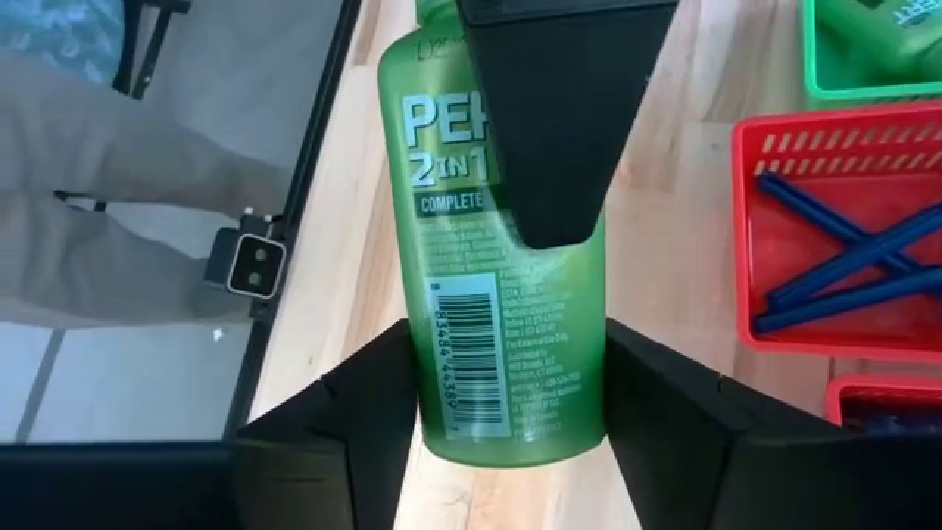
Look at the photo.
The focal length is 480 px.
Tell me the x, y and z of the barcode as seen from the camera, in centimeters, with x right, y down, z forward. (-0.1, 0.6, 8.7)
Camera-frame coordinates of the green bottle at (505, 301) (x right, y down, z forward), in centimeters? (0.7, 0.7, 8.6)
